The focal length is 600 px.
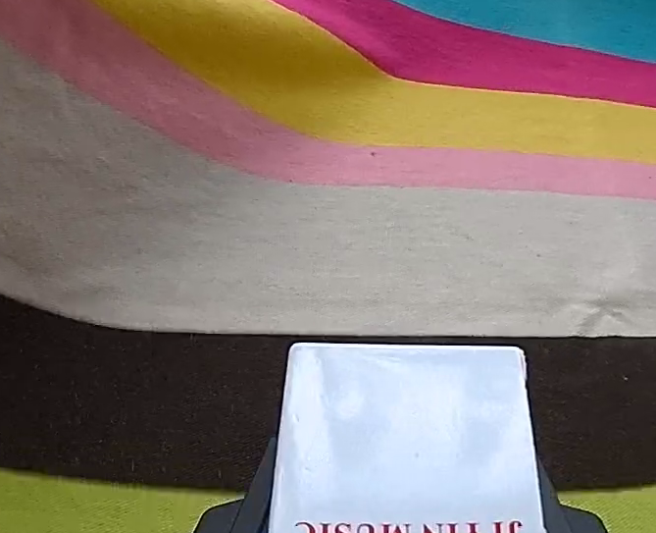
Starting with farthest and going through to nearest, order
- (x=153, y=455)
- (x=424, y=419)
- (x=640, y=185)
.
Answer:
(x=640, y=185) → (x=153, y=455) → (x=424, y=419)

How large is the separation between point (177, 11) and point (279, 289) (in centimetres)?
12.1

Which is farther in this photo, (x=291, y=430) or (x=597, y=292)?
(x=597, y=292)

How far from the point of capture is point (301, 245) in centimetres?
19.6

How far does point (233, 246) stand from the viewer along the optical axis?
0.638 feet

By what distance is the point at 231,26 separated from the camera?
8.89 inches

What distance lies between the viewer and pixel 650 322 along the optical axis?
17.3 cm

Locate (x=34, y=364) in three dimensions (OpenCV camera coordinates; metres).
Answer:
(-0.085, 0.027, 0.159)

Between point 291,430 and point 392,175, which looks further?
point 392,175

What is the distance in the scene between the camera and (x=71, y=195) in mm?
189

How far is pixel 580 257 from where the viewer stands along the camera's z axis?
192 millimetres

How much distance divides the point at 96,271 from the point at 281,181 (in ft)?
0.24

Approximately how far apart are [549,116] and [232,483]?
0.624ft

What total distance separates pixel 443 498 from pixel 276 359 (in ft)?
0.28

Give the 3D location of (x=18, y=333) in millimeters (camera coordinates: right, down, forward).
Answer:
(-93, 19, 164)

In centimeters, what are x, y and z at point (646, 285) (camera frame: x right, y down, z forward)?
(10.6, 0.6, 18.3)

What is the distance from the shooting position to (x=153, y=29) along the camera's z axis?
215 millimetres

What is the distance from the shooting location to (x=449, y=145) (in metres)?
0.23

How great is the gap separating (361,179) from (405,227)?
2.7cm

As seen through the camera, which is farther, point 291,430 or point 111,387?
point 111,387

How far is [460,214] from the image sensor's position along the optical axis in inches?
8.04

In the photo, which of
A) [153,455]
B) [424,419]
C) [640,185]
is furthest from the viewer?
[640,185]

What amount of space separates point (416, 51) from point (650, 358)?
0.535 feet
